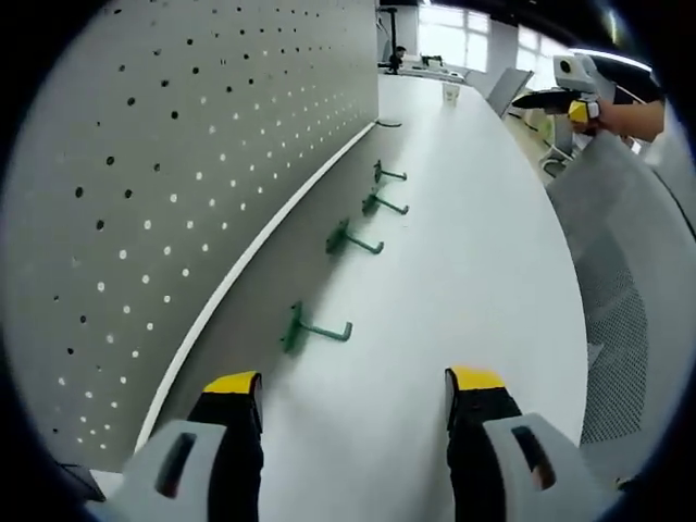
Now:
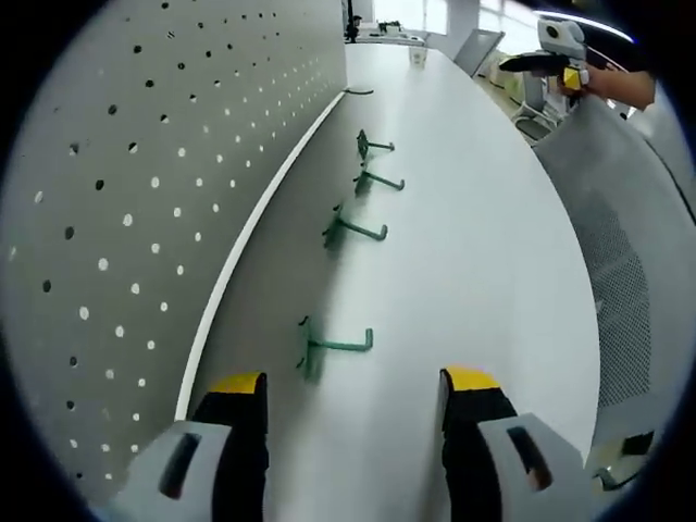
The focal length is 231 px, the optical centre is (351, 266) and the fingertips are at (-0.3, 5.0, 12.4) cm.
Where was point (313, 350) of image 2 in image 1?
[298, 330]
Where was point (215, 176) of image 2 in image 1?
[227, 199]
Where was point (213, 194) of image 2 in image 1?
[223, 213]
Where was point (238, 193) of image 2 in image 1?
[248, 215]
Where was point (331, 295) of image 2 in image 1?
[324, 290]
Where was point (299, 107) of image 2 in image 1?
[327, 133]
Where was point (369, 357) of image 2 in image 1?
[346, 346]
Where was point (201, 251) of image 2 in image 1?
[207, 260]
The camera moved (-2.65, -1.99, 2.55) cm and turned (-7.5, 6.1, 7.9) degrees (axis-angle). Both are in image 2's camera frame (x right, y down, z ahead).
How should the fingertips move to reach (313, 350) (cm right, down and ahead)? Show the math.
Same point in image 1: (298, 330)
Lens distortion: small
Corrected for the turn = (298, 330) rotated by (7.5, -6.1, -7.9) degrees = (281, 308)
Parallax in y = 308 - 350 = -42 px
Pixels from centre = 308 - 266 = 42 px
Depth = (focal length · move down - pixels from centre · move ahead) / parallax = (231 · (-1.99) - 42 · 2.55) / (-42) = (-459.69 - 107.1) / (-42) = -566.79 / (-42) = 13.5 cm
Right of the camera ≈ -2.4 cm
Down from the camera ≈ 5.2 cm
From the fingertips = (right, down, depth) - fingertips = (-2.4, 5.2, 13.5) - (-0.3, 5.0, 12.4) = (-2.1, 0.2, 1.1) cm
If I closed now, would that point be between the fingertips? maybe
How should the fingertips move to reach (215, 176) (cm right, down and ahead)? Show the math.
Same point in image 1: (227, 199)
Lens distortion: too large to triangulate
Estimated depth ≈ 13.4 cm
Right of the camera ≈ -9.7 cm
Down from the camera ≈ -6.4 cm
From the fingertips = (right, down, depth) - fingertips = (-9.7, -6.4, 13.4) - (-0.3, 5.0, 12.4) = (-9.4, -11.4, 1.0) cm
If I closed now, would that point be between the fingertips? no
